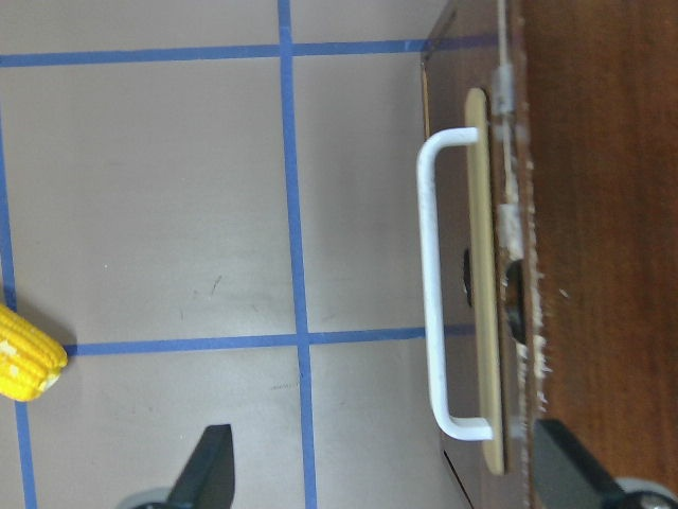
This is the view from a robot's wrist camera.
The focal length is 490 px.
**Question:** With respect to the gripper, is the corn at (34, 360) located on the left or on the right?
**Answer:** Left

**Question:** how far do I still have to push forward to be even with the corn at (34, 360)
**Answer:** Approx. 22.1 cm

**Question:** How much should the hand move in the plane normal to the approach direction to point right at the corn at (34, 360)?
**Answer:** Left by 25.8 cm, then down by 5.0 cm

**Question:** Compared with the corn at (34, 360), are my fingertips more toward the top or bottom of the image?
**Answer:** Bottom

